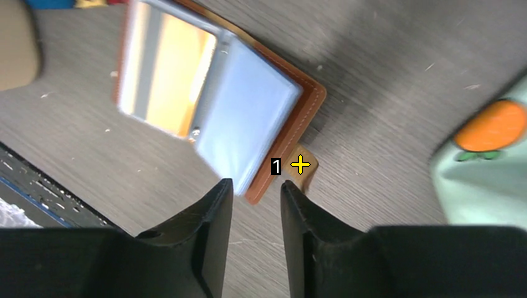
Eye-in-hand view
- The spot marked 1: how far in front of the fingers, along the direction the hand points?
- 3.6 centimetres forward.
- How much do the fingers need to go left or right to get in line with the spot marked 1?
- 3.3 centimetres to the right.
